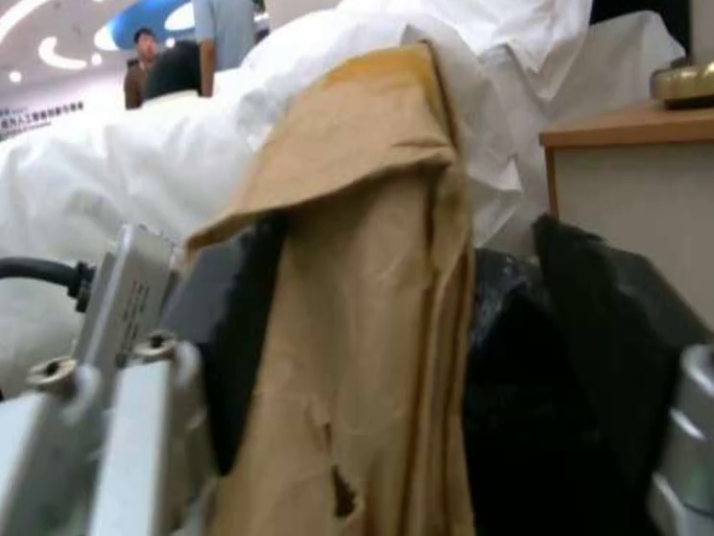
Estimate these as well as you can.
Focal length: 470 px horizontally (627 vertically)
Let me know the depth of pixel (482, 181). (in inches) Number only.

18.5

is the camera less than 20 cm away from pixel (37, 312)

No

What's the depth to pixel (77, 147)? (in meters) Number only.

0.459

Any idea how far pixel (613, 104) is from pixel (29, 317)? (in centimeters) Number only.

74.4

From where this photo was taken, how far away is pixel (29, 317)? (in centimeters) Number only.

42.9

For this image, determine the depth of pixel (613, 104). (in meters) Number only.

0.665

